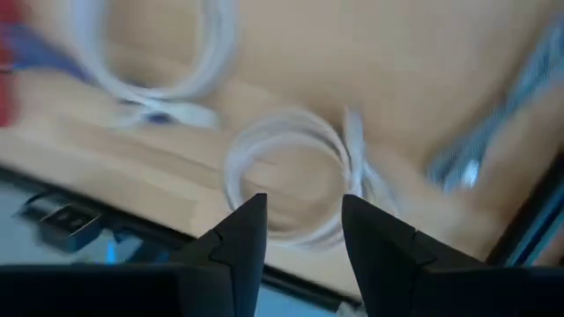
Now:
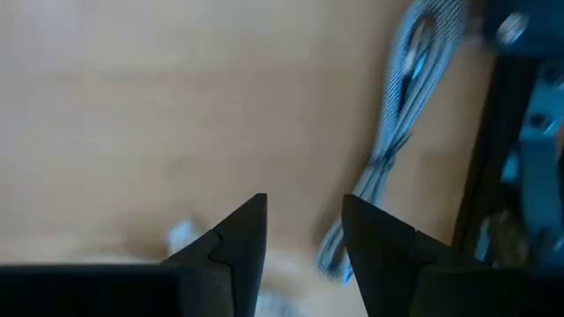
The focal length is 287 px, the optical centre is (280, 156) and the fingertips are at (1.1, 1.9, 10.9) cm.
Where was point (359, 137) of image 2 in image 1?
[504, 71]
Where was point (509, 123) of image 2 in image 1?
out of view
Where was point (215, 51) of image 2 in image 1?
out of view
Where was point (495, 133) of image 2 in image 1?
out of view
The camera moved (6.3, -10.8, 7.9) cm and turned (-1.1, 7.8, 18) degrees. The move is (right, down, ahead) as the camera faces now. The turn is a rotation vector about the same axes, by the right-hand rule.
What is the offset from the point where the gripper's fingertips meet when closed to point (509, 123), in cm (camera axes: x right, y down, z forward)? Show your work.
Same point in image 1: out of view, so can't triangulate
Estimated depth ≈ 13.9 cm
Right of the camera ≈ 11.3 cm
Down from the camera ≈ -1.6 cm
Offset = (right, down, depth) - fingertips = (11.3, -1.6, 13.9) - (1.1, 1.9, 10.9) = (10.2, -3.5, 3.0) cm
Between the fingers? no
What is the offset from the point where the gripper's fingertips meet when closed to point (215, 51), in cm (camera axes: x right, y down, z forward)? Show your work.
Same point in image 1: out of view, so can't triangulate
Estimated depth ≈ 13.9 cm
Right of the camera = (x - centre x) × depth / focal length = (215 - 280) × 13.9 / 287 = -3.1 cm
Down from the camera = (y - centre y) × depth / focal length = (51 - 156) × 13.9 / 287 = -5.1 cm
Offset = (right, down, depth) - fingertips = (-3.1, -5.1, 13.9) - (1.1, 1.9, 10.9) = (-4.2, -7.0, 3.0) cm
Between the fingers? no
